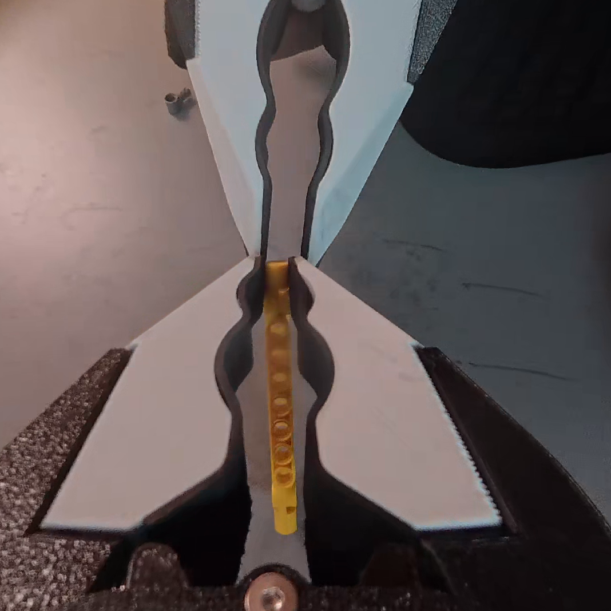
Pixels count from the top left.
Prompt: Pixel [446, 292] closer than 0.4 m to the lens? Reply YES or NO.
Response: YES

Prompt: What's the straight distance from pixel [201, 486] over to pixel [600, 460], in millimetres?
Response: They're about 176 mm apart.

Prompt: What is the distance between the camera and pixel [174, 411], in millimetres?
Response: Approximately 80 mm.

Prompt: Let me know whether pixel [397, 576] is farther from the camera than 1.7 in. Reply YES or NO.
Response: YES

